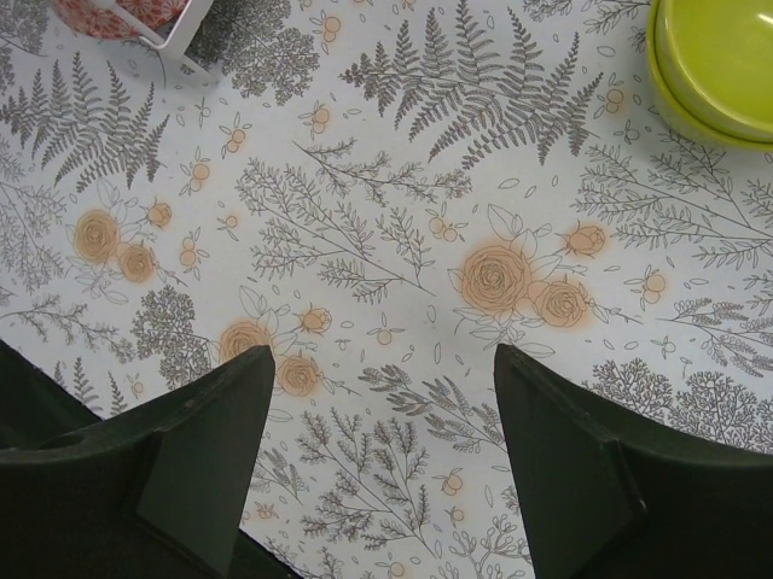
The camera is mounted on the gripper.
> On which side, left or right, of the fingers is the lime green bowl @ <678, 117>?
Right, as far as I can tell.
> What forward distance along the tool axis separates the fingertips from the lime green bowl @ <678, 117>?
That'd be 0.127 m.
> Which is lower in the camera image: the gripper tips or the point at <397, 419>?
The point at <397, 419> is lower in the camera image.
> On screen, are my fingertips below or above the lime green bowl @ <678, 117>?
The fingertips appear below the lime green bowl @ <678, 117> in the 2D image.
